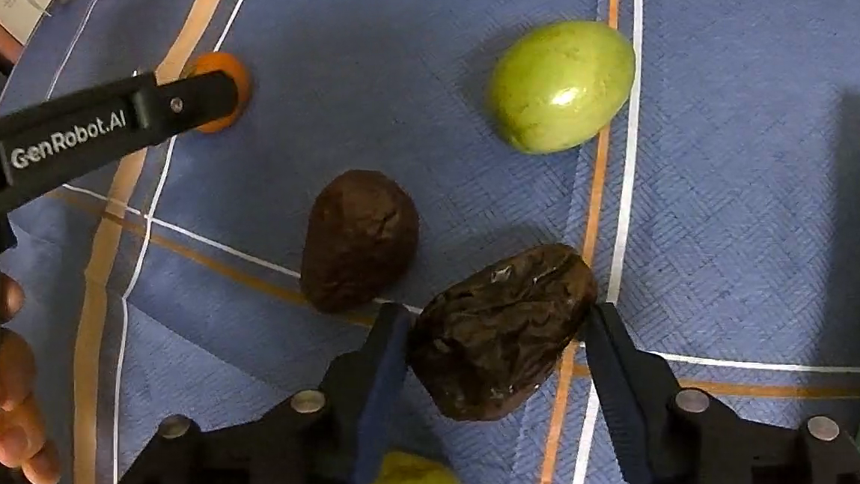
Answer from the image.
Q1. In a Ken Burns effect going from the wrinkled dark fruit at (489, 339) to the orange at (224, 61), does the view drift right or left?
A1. Left

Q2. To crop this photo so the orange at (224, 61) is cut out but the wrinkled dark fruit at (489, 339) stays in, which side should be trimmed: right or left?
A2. Left

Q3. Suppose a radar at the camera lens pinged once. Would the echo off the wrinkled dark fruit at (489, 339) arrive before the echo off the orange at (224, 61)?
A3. Yes

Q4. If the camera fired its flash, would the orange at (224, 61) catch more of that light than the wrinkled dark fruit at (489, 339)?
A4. No

